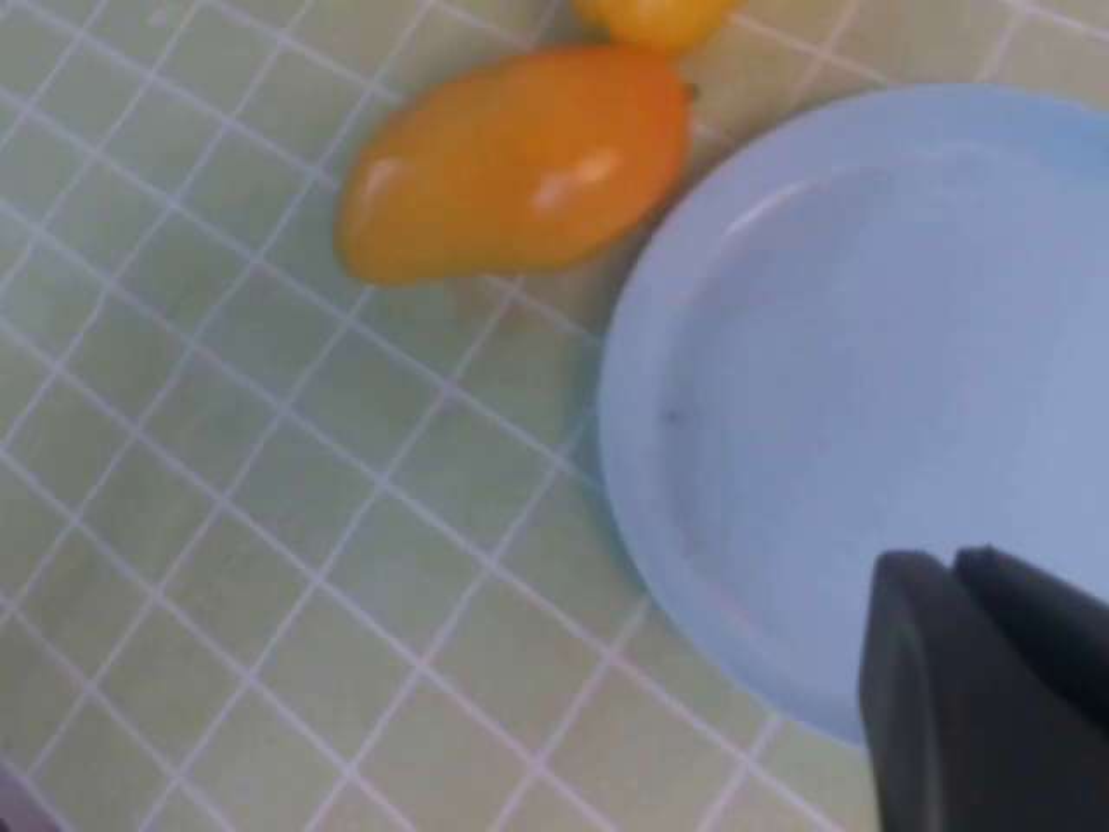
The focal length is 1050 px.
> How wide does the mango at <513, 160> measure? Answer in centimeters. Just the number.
6.5
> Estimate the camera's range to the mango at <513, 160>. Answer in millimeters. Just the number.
318
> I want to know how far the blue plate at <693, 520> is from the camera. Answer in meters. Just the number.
0.319
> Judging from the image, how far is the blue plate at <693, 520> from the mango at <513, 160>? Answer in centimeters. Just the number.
12.2
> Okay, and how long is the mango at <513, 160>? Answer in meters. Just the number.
0.109
